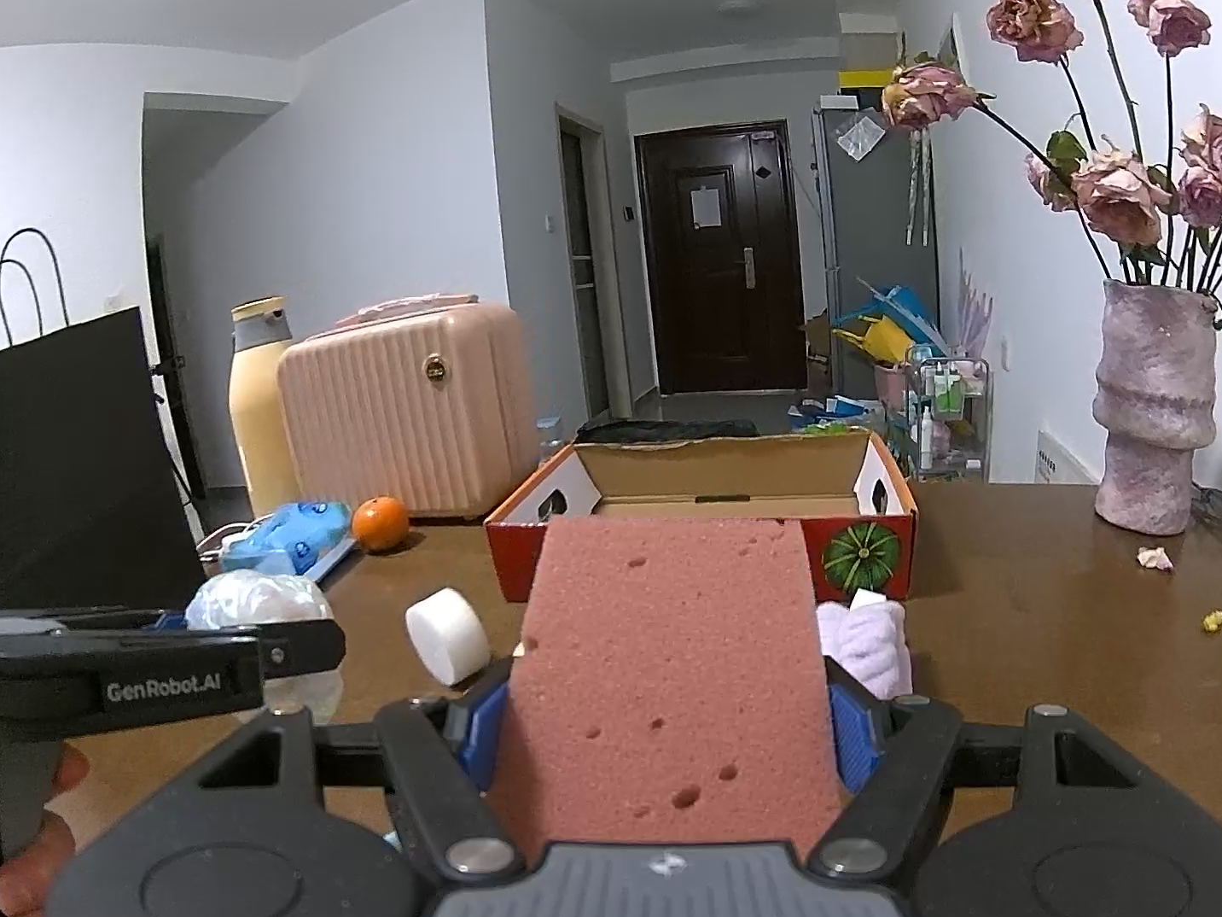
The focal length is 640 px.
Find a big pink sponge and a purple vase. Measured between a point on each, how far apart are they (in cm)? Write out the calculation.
Big pink sponge: at (669, 673), depth ~ 12.1 cm
Purple vase: at (1155, 417), depth ~ 44.7 cm
Difference across the image ~ 45.7 cm
Depth difference = 44.7 - 12.1 = 32.6 cm
Total distance = sqrt(difference across the image**2 + depth difference**2) = sqrt(45.7**2 + 32.6**2) = 56.1 cm
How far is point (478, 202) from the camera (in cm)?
260.5
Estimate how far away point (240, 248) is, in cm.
296.0
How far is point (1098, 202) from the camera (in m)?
0.326
